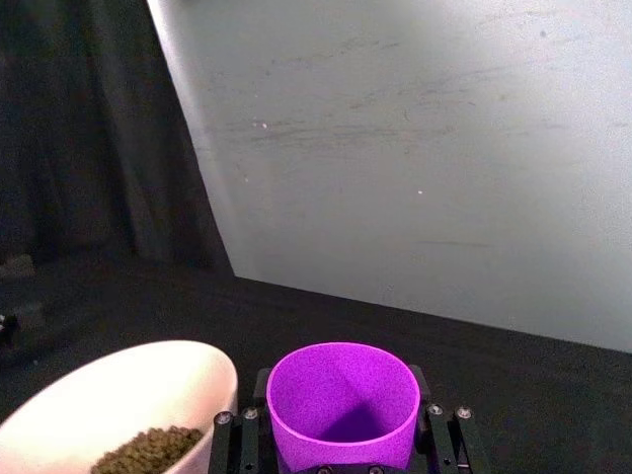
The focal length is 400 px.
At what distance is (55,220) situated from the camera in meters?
0.83

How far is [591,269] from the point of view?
58.6 cm

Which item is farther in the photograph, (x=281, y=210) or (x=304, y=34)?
(x=281, y=210)

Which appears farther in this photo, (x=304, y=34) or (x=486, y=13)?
(x=304, y=34)

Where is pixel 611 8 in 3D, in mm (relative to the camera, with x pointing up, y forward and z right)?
(270, 470, 348)

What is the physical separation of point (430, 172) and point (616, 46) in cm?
28.1

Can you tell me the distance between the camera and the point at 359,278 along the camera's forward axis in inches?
33.06

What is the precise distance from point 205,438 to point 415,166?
57.5 centimetres

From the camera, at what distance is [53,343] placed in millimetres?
476

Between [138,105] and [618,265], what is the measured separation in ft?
3.04

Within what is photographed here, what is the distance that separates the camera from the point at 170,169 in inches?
35.50

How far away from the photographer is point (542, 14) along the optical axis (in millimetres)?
507

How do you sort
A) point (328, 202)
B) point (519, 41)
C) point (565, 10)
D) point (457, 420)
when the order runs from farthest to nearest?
point (328, 202) > point (519, 41) > point (565, 10) > point (457, 420)

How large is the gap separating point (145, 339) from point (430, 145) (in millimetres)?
506

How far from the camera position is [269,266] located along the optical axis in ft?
3.25

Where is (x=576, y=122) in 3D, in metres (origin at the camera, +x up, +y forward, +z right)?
(0.153, 0.528, 0.347)

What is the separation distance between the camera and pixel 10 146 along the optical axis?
77.4 centimetres

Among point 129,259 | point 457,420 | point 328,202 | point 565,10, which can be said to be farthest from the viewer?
point 328,202

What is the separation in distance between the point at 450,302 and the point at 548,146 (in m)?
0.32

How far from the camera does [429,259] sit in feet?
2.39

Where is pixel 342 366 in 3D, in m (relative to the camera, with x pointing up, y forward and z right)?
(-0.052, 0.162, 0.011)

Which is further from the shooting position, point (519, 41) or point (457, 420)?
point (519, 41)

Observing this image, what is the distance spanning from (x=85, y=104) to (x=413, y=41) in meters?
0.68
